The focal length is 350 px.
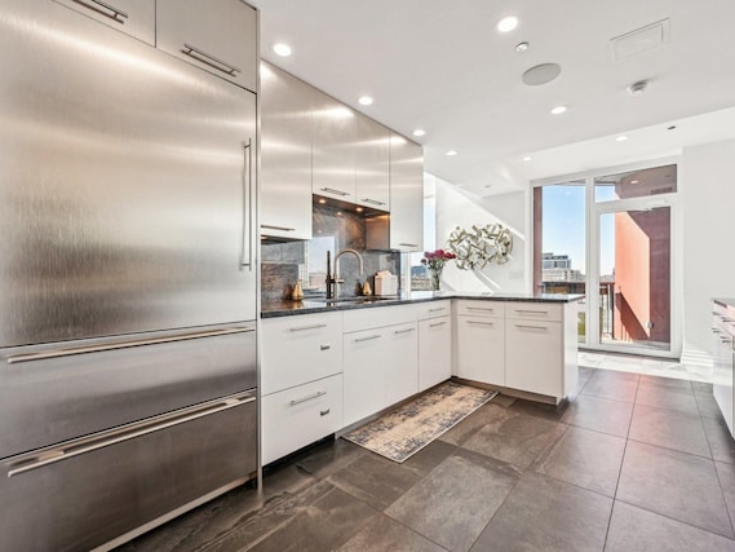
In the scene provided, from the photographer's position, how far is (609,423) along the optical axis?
8.26ft

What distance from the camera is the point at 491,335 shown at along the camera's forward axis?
10.2 feet

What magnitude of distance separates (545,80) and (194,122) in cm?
226

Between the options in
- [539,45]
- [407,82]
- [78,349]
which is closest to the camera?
[78,349]

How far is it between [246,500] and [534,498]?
1373 mm

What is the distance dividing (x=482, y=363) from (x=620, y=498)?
154 cm

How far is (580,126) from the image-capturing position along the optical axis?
3.13 m

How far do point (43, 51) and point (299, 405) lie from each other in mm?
1827

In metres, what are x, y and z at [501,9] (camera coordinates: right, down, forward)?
(0.68, -1.35, 1.77)

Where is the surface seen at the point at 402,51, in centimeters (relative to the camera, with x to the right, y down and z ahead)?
(21, -137, 212)

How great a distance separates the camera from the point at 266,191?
218 centimetres

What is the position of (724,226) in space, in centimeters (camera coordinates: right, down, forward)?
(397, -55, 387)

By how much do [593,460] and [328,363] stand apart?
1.63 metres

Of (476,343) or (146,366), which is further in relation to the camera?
(476,343)

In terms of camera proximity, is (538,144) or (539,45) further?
(538,144)

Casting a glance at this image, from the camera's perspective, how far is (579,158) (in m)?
4.53

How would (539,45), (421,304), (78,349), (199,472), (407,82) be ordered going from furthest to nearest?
(421,304)
(407,82)
(539,45)
(199,472)
(78,349)

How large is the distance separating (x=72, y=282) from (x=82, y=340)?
0.21m

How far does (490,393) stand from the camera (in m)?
3.10

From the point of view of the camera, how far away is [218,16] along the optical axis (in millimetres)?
1637

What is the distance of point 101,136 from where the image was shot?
4.19 feet

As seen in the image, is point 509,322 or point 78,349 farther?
point 509,322

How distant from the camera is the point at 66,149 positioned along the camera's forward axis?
3.93 feet
